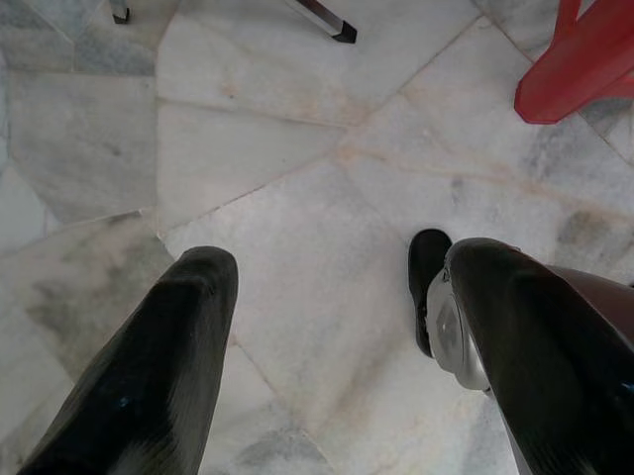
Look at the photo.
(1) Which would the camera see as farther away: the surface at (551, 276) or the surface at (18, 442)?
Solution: The surface at (18, 442)
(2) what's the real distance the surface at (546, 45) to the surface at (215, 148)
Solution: About 54.5 cm
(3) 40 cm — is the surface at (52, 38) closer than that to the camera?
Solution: No
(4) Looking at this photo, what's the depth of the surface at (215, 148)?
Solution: About 68.1 cm
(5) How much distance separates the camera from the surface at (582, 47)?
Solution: About 43.9 cm
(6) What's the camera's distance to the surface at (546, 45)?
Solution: About 60.2 cm
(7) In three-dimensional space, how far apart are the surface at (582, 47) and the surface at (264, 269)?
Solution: About 52.0 cm
